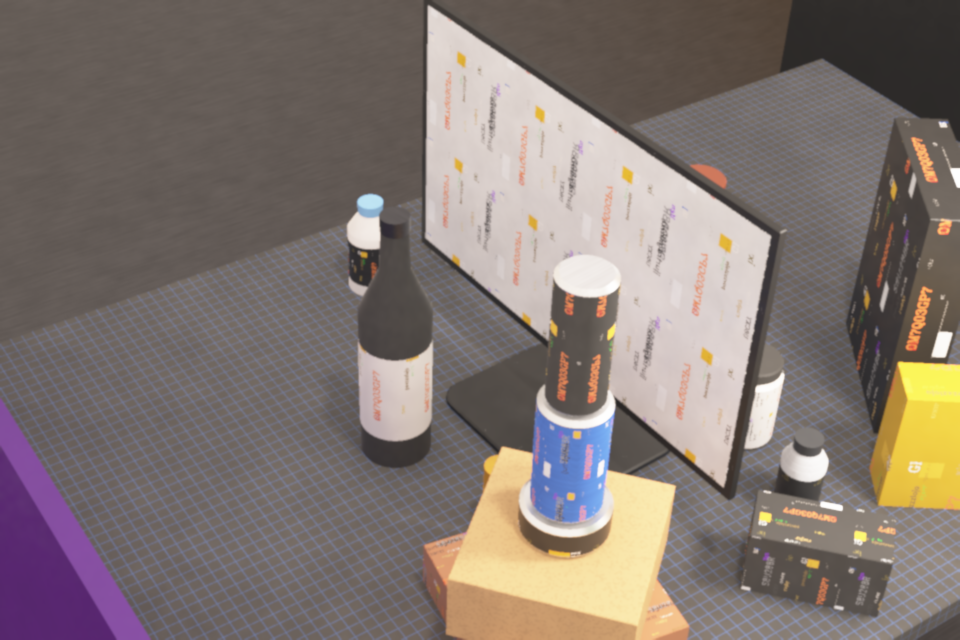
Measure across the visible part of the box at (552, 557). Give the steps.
Real size ≈ 17.4 cm
Edges: (464, 538), (655, 581)
Apparent size = sqrt((655 - 464)^2 + (581 - 538)^2) = 196 px
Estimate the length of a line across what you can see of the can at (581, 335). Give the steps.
Real size ≈ 5.1 cm
Edges: (549, 333), (613, 338)
Apparent size = sqrt((613 - 549)^2 + (338 - 333)^2) = 64 px
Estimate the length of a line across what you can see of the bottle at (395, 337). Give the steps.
Real size ≈ 7.4 cm
Edges: (358, 337), (432, 337)
Apparent size = 432 - 358 = 74 px
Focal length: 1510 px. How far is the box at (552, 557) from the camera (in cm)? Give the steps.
Depth = focal length * real size / apparent size = 1510 * 17.4 / 196 = 134.1 cm
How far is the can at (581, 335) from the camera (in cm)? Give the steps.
Depth = focal length * real size / apparent size = 1510 * 5.1 / 64 = 120.3 cm
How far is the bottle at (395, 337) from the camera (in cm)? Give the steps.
Depth = focal length * real size / apparent size = 1510 * 7.4 / 74 = 151.0 cm
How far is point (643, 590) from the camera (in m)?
1.31
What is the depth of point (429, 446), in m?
1.62
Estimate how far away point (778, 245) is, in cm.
126.0
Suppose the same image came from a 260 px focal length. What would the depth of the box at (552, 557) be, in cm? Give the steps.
Depth = focal length * real size / apparent size = 260 * 17.4 / 196 = 23.1 cm
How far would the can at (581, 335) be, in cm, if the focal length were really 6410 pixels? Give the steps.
Depth = focal length * real size / apparent size = 6410 * 5.1 / 64 = 510.8 cm
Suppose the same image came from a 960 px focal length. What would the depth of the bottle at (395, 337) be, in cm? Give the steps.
Depth = focal length * real size / apparent size = 960 * 7.4 / 74 = 96.0 cm
